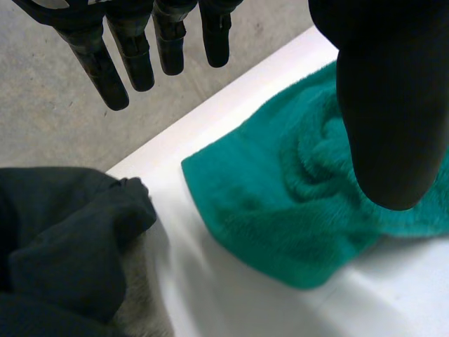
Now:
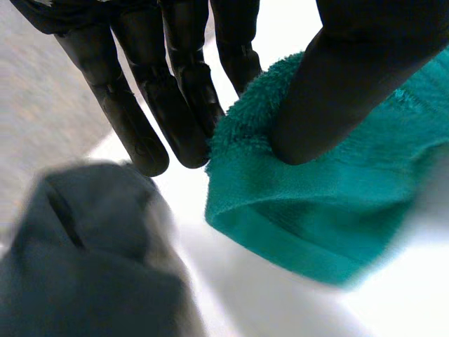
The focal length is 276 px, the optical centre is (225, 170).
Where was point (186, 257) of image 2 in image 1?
[168, 298]
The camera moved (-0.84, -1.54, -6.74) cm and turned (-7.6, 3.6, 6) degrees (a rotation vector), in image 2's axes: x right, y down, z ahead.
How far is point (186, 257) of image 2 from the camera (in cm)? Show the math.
Same point in image 1: (168, 298)
Lens distortion: small
Corrected for the turn = (168, 298) rotated by (7.6, -3.6, -6) degrees = (165, 263)
Disparity in x = 165 − 186 = -21 px
Pixels from centre = 165 − 225 = -60 px
Depth = (focal length × move right − pixels from centre × move ahead) ÷ disparity = (276 × (-0.84) − (-60) × (-6.74)) ÷ (-21) = (-231.84 − 404.4) ÷ (-21) = -636.24 ÷ (-21) = 30.3 cm
